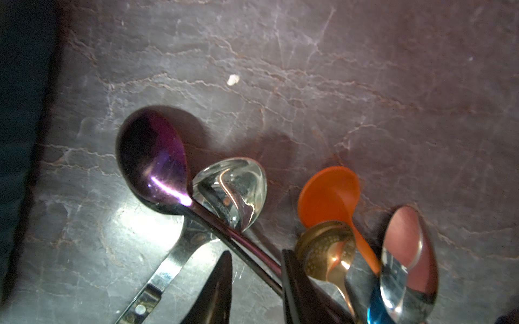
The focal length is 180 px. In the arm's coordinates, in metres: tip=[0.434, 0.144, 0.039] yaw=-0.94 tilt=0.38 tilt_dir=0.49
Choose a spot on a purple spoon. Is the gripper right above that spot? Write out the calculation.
Purple spoon: pixel (153, 157)
Spot straight below the gripper: (255, 237)
Gap right in the image: about -0.054 m
Gap up in the image: about 0.051 m
Image right, in the arm's axes = (cos(yaw), sin(yaw)) = (cos(-0.94), sin(-0.94)) = (0.590, -0.808)
Image up, in the arm's axes = (-sin(yaw), cos(yaw)) = (0.808, 0.590)
Move = gap right * image right + gap up * image up = -0.054 * (0.590, -0.808) + 0.051 * (0.808, 0.590) = (0.009, 0.074) m
New position = tip + move = (0.434, 0.144) + (0.009, 0.074) = (0.443, 0.218) m
Length of the move = sqrt(0.009^2 + 0.074^2) = 0.075 m
Lined up (within 0.02 m)? 0.075 >= 0.02, so no
